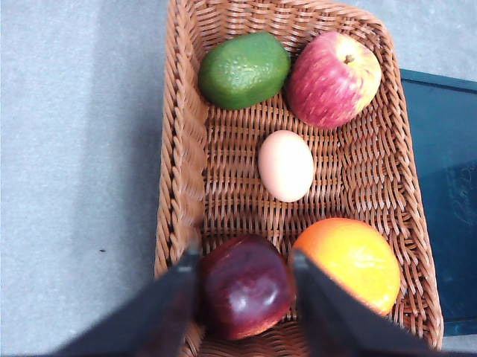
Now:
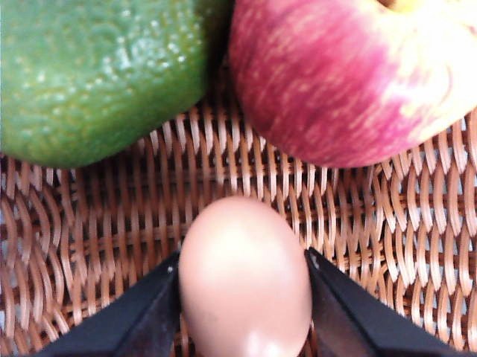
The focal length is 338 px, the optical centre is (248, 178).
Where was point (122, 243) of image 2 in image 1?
[237, 143]
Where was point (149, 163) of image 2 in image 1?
[251, 113]
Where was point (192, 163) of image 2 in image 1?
[269, 117]
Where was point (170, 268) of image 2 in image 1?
on the gripper
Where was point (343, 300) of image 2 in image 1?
on the gripper
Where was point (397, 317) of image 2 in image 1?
on the gripper
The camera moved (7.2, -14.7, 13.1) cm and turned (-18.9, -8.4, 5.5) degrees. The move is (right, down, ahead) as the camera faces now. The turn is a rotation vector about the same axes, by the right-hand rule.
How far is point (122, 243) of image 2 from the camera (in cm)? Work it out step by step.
Match in image 1: (237, 143)
Lens distortion: small
With the camera's turn undone = (237, 143) rotated by (18.9, 8.4, -5.5) degrees = (279, 20)
Parallax in y = 20 − 243 = -223 px
Pixels from centre = 20 − 178 = -158 px
Depth = (focal length × move down − pixels from centre × move ahead) ÷ parallax = (338 × (-14.7) − (-158) × 13.1) ÷ (-223) = (-4968.6 − (-2069.8)) ÷ (-223) = -2898.8 ÷ (-223) = 13.0 cm
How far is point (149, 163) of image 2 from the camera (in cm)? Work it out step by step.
Match in image 1: (251, 113)
Lens distortion: small
With the camera's turn undone = (251, 113) rotated by (18.9, 8.4, -5.5) degrees = (292, -20)
Parallax in y = -20 − 163 = -183 px
Pixels from centre = -20 − 178 = -198 px
Depth = (focal length × move down − pixels from centre × move ahead) ÷ parallax = (338 × (-14.7) − (-198) × 13.1) ÷ (-183) = (-4968.6 − (-2593.8)) ÷ (-183) = -2374.8 ÷ (-183) = 13.0 cm
